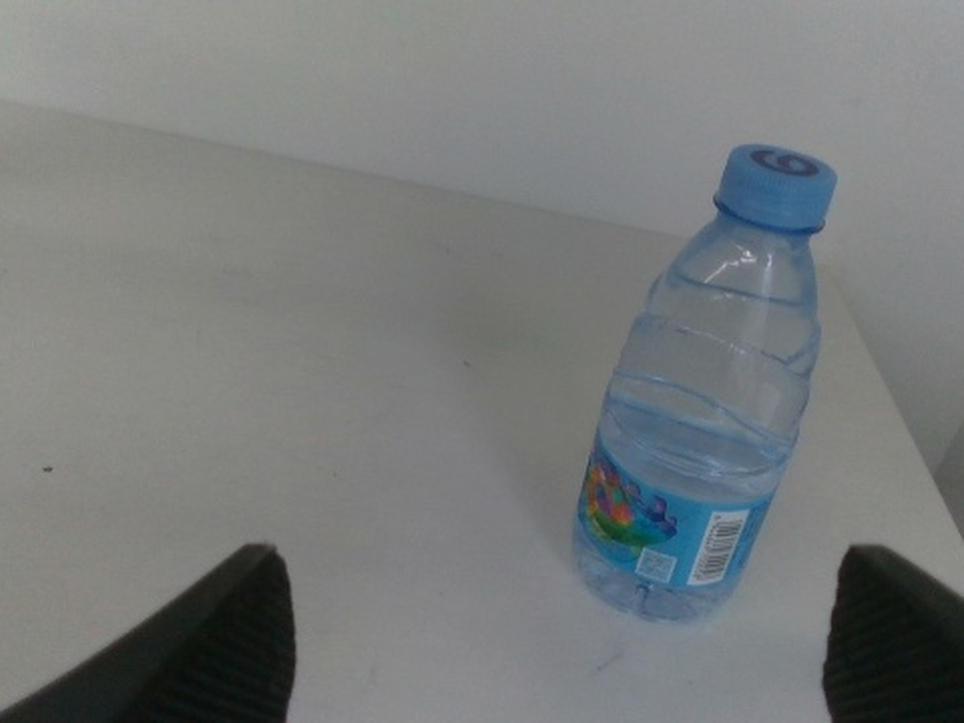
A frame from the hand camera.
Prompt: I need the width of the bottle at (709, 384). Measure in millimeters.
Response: 57 millimeters

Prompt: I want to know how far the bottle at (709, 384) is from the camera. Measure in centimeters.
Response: 26.7 centimeters

